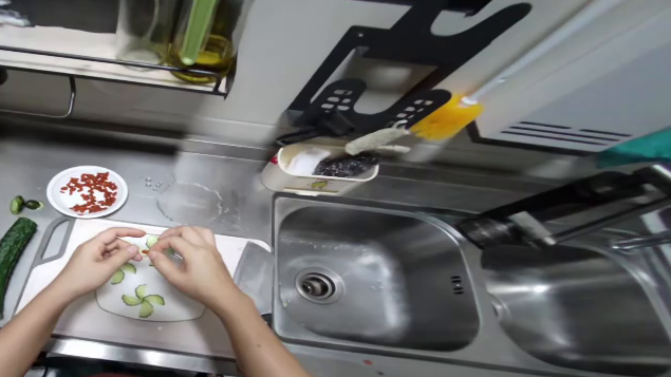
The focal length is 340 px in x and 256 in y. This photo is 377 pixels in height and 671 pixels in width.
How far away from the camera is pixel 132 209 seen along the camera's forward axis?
21.35 inches

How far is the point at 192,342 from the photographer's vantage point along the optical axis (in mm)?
448

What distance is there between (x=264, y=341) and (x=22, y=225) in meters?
0.423

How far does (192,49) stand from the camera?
0.351 m

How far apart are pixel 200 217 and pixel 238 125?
0.232 meters

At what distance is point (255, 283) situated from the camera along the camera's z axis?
1.797ft

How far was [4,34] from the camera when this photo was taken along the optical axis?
32.8 centimetres

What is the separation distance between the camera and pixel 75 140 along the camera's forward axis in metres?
0.568

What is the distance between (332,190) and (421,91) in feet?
0.750

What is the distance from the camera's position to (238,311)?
34.8 centimetres

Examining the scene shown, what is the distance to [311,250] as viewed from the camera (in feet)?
2.936

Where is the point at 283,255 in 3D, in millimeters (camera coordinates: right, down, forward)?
(-91, 198, 835)

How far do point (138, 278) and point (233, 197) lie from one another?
28.6 cm

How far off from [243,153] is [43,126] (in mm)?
407

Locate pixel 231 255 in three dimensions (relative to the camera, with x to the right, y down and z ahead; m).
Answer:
(-0.144, 0.142, 0.567)

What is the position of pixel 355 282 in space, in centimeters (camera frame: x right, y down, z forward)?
(5.8, 28.6, 90.3)

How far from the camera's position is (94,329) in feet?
1.228

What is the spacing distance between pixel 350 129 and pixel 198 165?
26.1cm
